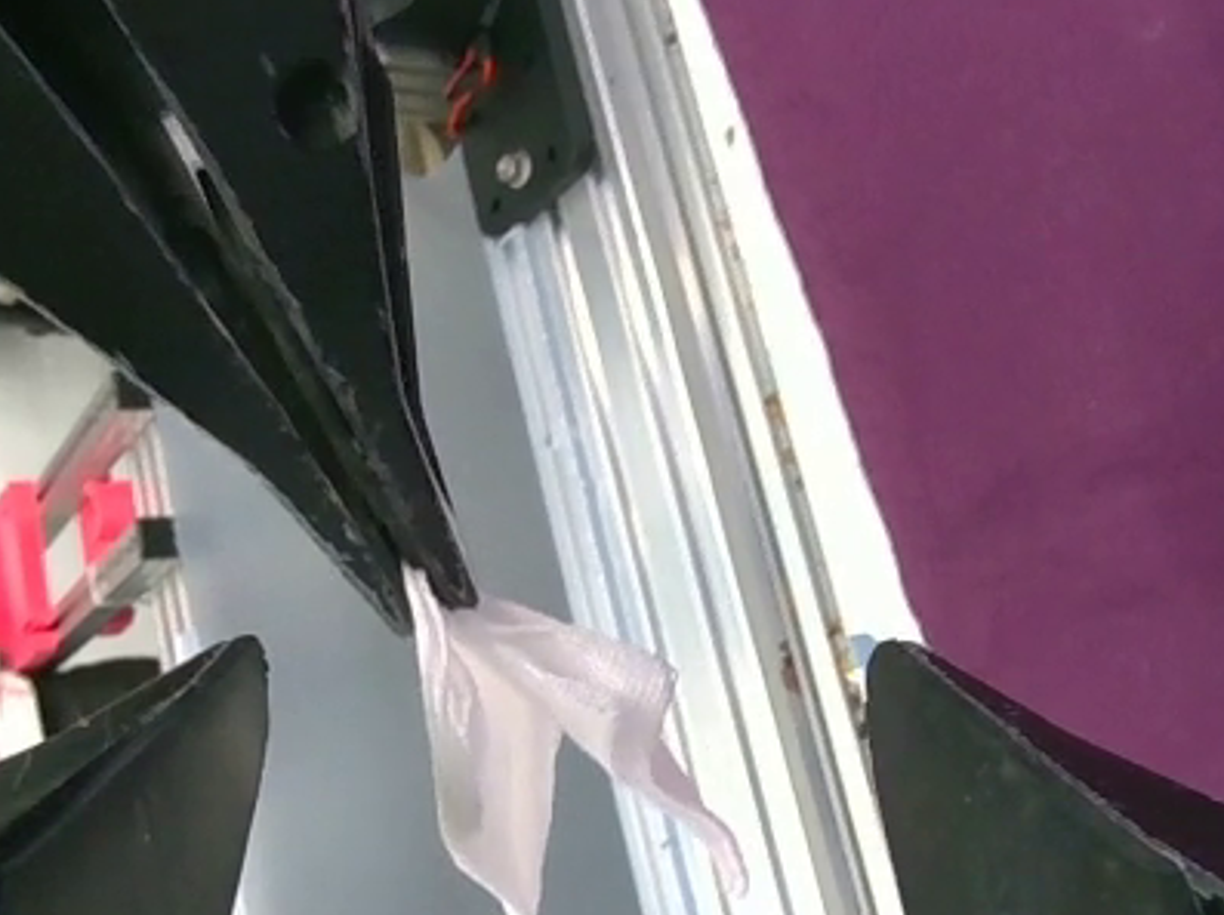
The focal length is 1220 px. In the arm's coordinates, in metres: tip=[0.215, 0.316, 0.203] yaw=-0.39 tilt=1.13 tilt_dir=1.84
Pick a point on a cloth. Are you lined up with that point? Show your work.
Cloth: at (1139, 72)
Spot straight below the gripper: (612, 662)
Offset right in the image ≈ -0.030 m, after correcting for the viewing angle (in raw pixels, the point is right of the landing spot)
Offset up in the image ≈ 0.111 m
Image right, in the arm's axes = (cos(yaw), sin(yaw)) = (cos(-0.39), sin(-0.39)) = (0.925, -0.380)
Image up, in the arm's axes = (-sin(yaw), cos(yaw)) = (0.380, 0.925)
Move = offset right × image right + offset up × image up = -0.030 × (0.925, -0.380) + 0.111 × (0.380, 0.925) = (0.014, 0.114) m
Target = tip + move = (0.215, 0.316) + (0.014, 0.114) = (0.229, 0.430) m
Length of the move = √(0.014² + 0.114²) = 0.115 m
Lined up (within 0.02 m)? 0.115 ≥ 0.02, so no
